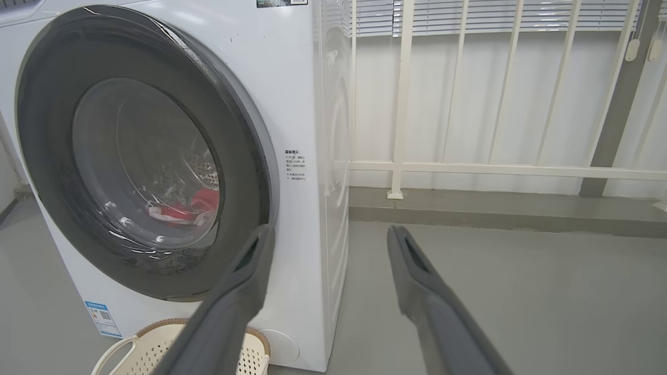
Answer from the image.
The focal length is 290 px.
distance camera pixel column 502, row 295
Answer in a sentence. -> The estimated depth of pixel column 502, row 295 from the camera is 0.9m.
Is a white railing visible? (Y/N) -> Y
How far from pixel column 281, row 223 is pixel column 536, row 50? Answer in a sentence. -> The 3D distance between pixel column 536, row 50 and pixel column 281, row 223 comes to 1.4m.
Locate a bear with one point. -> I can't tell, because I don't see any bear.
